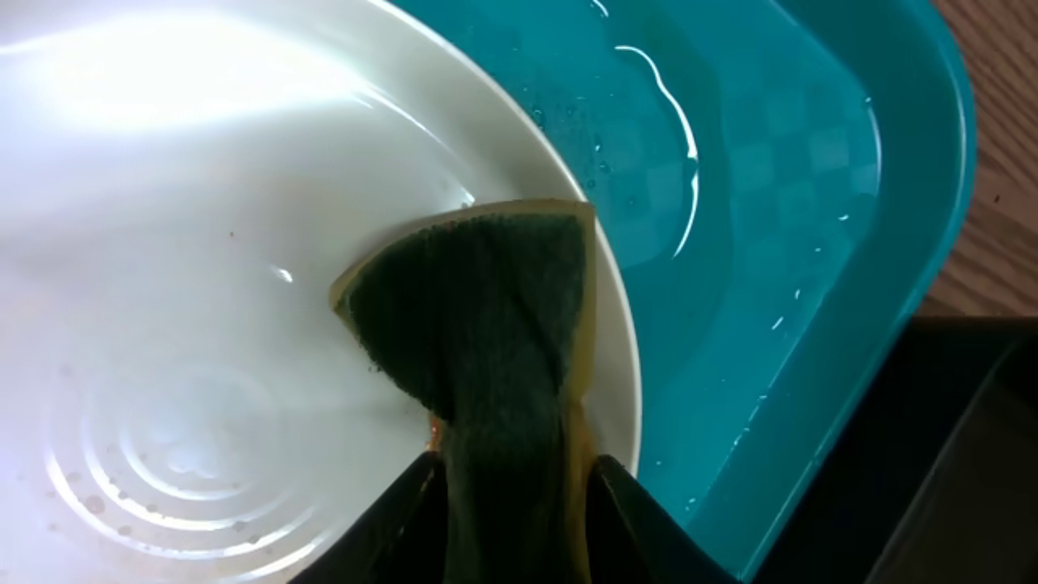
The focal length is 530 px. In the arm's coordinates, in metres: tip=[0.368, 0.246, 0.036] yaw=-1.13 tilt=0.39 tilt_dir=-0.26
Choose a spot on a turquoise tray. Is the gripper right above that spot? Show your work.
Turquoise tray: pixel (754, 122)
Spot straight below the gripper: (513, 483)
Error right in the image ≈ 0.075 m
Error up in the image ≈ 0.073 m
Image right, in the arm's axes = (cos(yaw), sin(yaw)) = (cos(-1.13), sin(-1.13)) = (0.427, -0.904)
Image up, in the arm's axes = (-sin(yaw), cos(yaw)) = (0.904, 0.427)
Move = error right × image right + error up × image up = 0.075 × (0.427, -0.904) + 0.073 × (0.904, 0.427) = (0.098, -0.037) m
New position = tip + move = (0.368, 0.246) + (0.098, -0.037) = (0.466, 0.209) m
Length of the move = √(0.098² + (-0.037)²) = 0.105 m
Lined up (within 0.02 m)? 0.105 ≥ 0.02, so no
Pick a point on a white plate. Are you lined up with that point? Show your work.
White plate: pixel (235, 135)
Spot straight below the gripper: (513, 483)
Error right in the image ≈ -0.052 m
Error up in the image ≈ 0.064 m
Image right, in the arm's axes = (cos(yaw), sin(yaw)) = (cos(-1.13), sin(-1.13)) = (0.427, -0.904)
Image up, in the arm's axes = (-sin(yaw), cos(yaw)) = (0.904, 0.427)
Move = error right × image right + error up × image up = -0.052 × (0.427, -0.904) + 0.064 × (0.904, 0.427) = (0.036, 0.074) m
New position = tip + move = (0.368, 0.246) + (0.036, 0.074) = (0.404, 0.320) m
Length of the move = √(0.036² + 0.074²) = 0.082 m
Lined up (within 0.02 m)? 0.082 ≥ 0.02, so no
